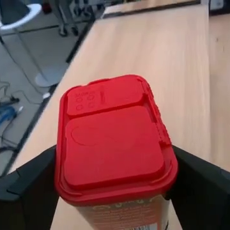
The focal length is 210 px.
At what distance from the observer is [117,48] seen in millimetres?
326

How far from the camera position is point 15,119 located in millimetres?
1865

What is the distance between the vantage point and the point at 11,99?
81.41 inches

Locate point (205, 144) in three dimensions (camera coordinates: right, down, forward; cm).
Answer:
(7.9, 2.6, 19.1)

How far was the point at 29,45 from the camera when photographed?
2832 millimetres

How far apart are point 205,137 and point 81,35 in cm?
267.2

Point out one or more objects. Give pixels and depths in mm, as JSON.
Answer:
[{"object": "lid", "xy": [61, 179], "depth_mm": 81}]

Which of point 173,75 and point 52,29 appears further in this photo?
point 52,29

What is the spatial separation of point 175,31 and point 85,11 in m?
3.06

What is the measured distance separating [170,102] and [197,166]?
0.16 metres

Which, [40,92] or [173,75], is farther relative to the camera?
[40,92]

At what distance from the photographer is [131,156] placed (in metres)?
0.08

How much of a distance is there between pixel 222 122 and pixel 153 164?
33.7 cm

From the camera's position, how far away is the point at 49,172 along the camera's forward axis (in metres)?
0.07

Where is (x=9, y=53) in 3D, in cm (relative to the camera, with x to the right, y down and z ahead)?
(-150.8, -87.1, 281.4)

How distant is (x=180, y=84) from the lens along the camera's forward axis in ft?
0.81

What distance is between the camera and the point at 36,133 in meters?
0.25

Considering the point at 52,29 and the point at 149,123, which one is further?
the point at 52,29
